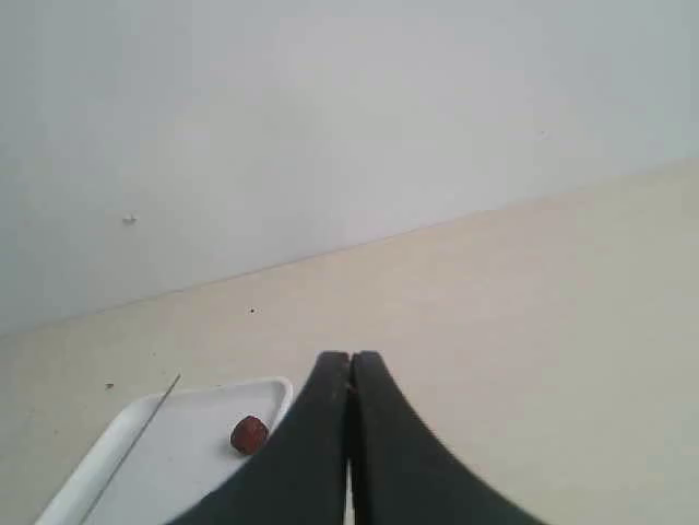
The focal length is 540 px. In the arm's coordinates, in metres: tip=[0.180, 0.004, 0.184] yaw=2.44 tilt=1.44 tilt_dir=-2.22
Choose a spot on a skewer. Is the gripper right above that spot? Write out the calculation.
Skewer: at (133, 442)
Spot straight below the gripper: below the image
Error right in the image ≈ -0.285 m
Error up in the image ≈ 0.253 m
Image right, in the arm's axes = (cos(yaw), sin(yaw)) = (cos(2.44), sin(2.44)) = (-0.764, 0.645)
Image up, in the arm's axes = (-sin(yaw), cos(yaw)) = (-0.645, -0.764)
Move = error right × image right + error up × image up = -0.285 × (-0.764, 0.645) + 0.253 × (-0.645, -0.764) = (0.055, -0.377) m
Goal = tip + move = (0.180, 0.004) + (0.055, -0.377) = (0.235, -0.373) m
Distance to move = √(0.055² + (-0.377)²) = 0.381 m
Lined up (within 0.02 m)? 0.381 ≥ 0.02, so no
